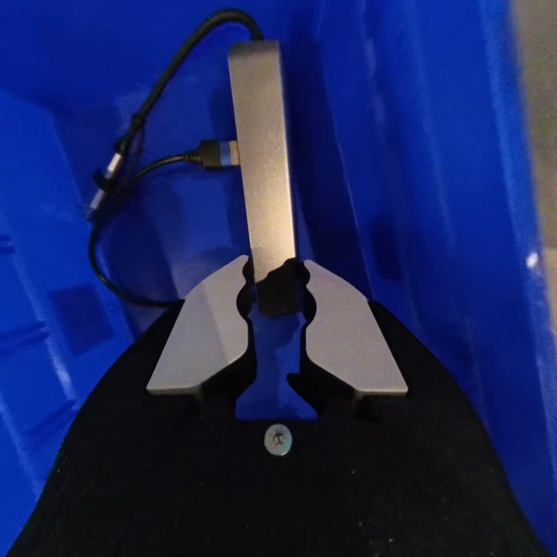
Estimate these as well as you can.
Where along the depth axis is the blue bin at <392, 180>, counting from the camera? Maybe 11.5 centimeters.
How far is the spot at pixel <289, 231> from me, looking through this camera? The depth is 12.6 centimeters.
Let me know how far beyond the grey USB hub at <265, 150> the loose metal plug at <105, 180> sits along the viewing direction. Estimated 3.8 centimeters.
